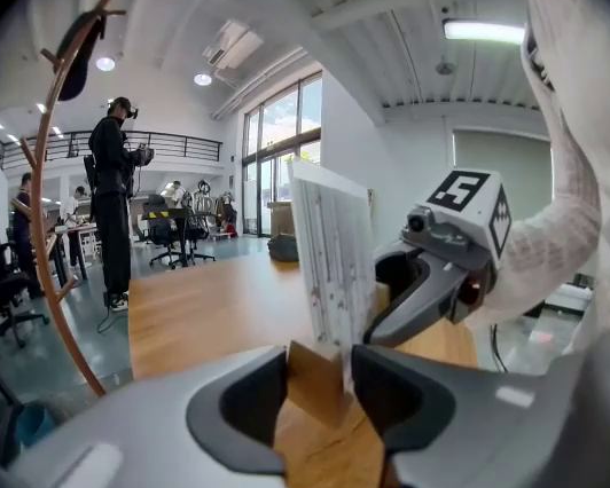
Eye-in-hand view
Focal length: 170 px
Query: What's the depth to the upright pale card @ (x=336, y=266), in m?
Result: ~0.09 m.
Query: What's the distance from my viewpoint to the spot at (x=440, y=329), in m?
Result: ~0.30 m.
Query: In this picture, how far from the camera is the spot at (x=244, y=168), in m?
Result: ~5.22 m.
